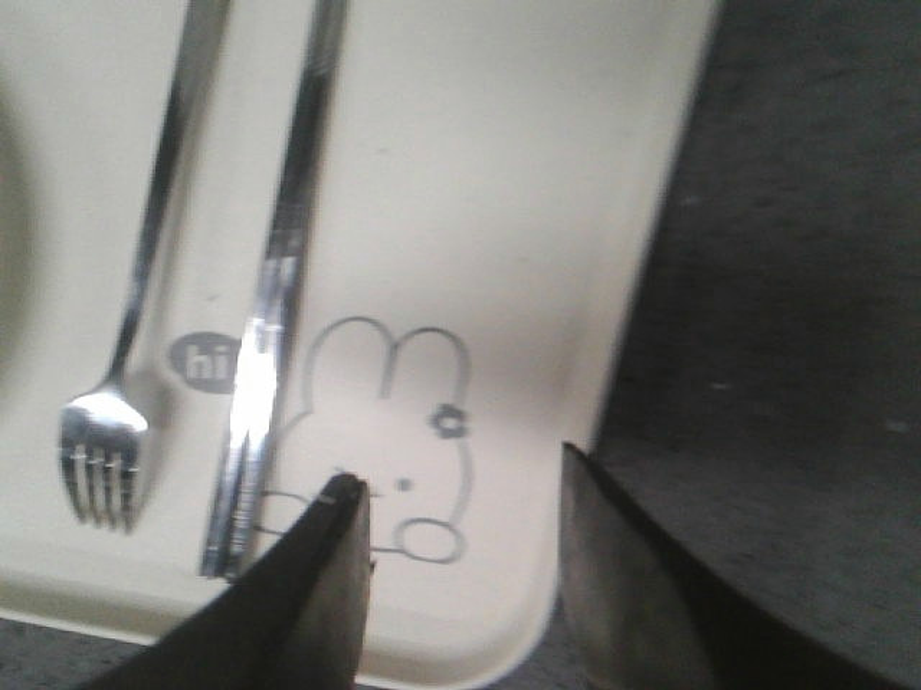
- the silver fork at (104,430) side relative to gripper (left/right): Left
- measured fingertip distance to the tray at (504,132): 5 inches
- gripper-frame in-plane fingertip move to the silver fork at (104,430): 4 inches left and 1 inch down
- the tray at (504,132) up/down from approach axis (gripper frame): 2 inches up
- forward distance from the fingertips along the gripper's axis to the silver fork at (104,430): 3 inches
